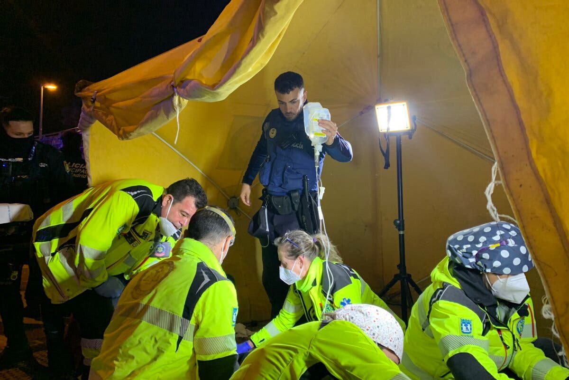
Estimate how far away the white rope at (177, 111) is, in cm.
202.3
